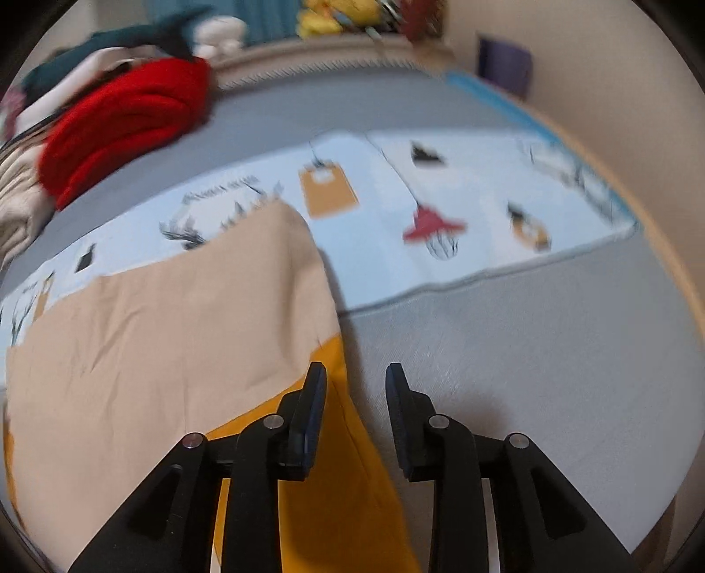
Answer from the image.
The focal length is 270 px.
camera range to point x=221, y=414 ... 17 centimeters
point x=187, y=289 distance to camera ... 22 centimeters
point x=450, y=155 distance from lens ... 37 centimeters
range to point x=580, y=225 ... 29 centimeters
